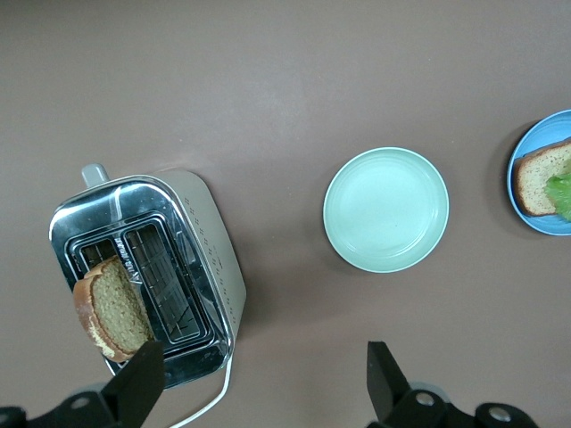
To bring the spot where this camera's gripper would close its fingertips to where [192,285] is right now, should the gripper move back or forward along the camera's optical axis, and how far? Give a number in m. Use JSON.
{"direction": "forward", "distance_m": 0.219}

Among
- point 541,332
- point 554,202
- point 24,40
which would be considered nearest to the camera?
point 24,40

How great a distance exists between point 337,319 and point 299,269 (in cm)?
11.2

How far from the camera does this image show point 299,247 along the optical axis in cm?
56.8

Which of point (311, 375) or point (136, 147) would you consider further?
point (311, 375)

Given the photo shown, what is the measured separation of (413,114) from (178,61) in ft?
1.20

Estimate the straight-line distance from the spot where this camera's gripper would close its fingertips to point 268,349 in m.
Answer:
0.47

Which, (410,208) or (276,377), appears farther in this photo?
(276,377)

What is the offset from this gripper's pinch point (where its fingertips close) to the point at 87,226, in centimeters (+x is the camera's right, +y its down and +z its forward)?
(-20.3, -5.3, 20.2)

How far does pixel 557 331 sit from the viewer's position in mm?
609

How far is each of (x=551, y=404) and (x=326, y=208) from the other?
565 mm

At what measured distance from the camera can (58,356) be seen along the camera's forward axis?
0.59m

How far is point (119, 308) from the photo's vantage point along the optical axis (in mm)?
375

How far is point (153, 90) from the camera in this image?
518mm

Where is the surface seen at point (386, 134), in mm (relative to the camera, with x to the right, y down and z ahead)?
(154, -131, 540)

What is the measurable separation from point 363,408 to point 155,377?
0.59 meters

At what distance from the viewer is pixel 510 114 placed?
0.54m

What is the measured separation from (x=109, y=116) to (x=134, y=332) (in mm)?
330

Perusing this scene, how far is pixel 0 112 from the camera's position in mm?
517

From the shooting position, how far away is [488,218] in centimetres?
57.0

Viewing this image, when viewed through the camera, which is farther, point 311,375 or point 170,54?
point 311,375

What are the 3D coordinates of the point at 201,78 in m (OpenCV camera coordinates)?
(-0.131, -0.210, 0.517)

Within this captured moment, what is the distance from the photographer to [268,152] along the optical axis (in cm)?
54.0

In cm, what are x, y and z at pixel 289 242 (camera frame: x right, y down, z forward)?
(0.2, 4.1, 56.6)

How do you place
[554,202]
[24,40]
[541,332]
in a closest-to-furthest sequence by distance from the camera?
[24,40] < [554,202] < [541,332]

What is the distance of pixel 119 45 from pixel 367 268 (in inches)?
19.94

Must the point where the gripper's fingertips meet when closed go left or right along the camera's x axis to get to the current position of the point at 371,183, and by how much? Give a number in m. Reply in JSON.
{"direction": "right", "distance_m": 0.142}
